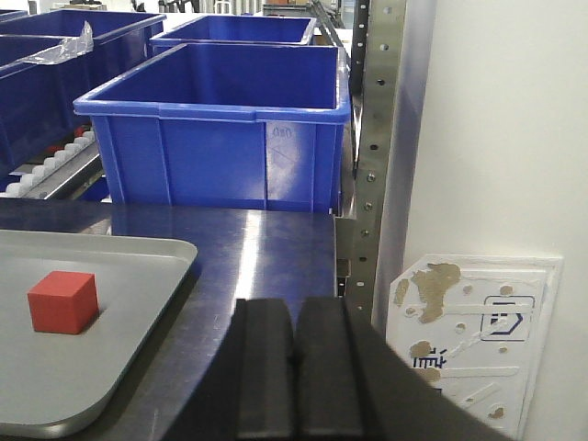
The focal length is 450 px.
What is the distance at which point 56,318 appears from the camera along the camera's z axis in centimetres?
34.4

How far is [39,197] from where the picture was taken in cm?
64.1

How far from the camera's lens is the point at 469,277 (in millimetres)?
851

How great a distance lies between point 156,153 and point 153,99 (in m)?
0.22

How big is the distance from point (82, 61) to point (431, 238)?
2.581ft

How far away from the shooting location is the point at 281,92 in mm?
961

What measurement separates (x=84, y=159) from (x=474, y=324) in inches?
30.03

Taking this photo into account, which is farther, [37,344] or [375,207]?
[375,207]

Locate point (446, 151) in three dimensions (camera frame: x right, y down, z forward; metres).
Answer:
(0.261, -0.092, 0.786)

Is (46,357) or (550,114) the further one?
(550,114)

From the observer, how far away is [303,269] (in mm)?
462

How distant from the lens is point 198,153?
0.59m

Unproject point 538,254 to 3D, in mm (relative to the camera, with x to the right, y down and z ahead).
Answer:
(441, 89, 834)

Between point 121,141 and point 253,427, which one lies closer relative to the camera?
point 253,427

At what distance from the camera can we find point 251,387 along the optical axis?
80mm

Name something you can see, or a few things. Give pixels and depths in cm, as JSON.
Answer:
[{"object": "white wall panel", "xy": [505, 138], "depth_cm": 76.9}, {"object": "red block", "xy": [63, 301], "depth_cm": 33.7}]

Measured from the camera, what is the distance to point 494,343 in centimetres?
89.1

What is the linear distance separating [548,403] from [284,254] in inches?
30.68
